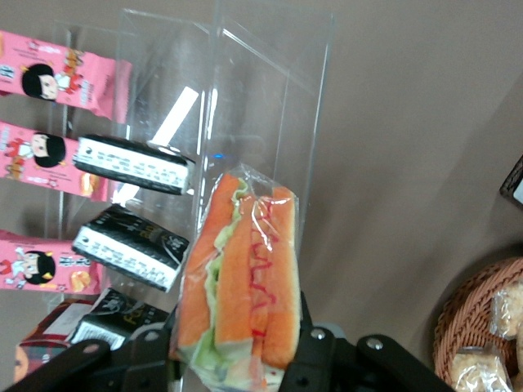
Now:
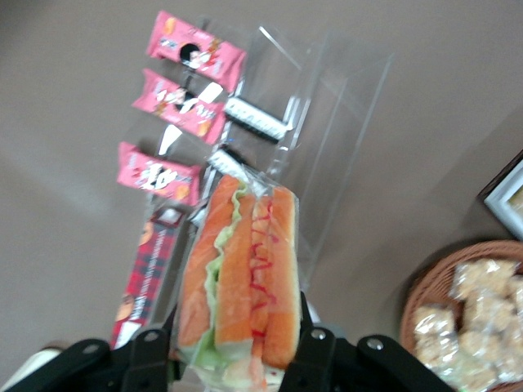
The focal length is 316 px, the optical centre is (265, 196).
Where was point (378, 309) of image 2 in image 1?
hidden
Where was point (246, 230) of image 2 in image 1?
moved
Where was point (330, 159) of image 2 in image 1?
[292, 182]
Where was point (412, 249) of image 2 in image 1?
[427, 277]
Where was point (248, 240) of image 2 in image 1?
moved
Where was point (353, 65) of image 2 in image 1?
[295, 49]
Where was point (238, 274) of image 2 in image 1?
moved
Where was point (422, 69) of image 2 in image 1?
[391, 35]
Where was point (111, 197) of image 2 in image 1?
[2, 293]
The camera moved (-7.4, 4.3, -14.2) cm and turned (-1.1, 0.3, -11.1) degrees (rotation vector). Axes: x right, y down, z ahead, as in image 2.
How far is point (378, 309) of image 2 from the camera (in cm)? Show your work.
Match in image 1: hidden, so can't triangulate
Depth ≈ 56.7 cm
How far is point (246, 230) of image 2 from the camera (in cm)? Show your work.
Match in image 1: it moved, so can't triangulate
Depth ≈ 14.7 cm
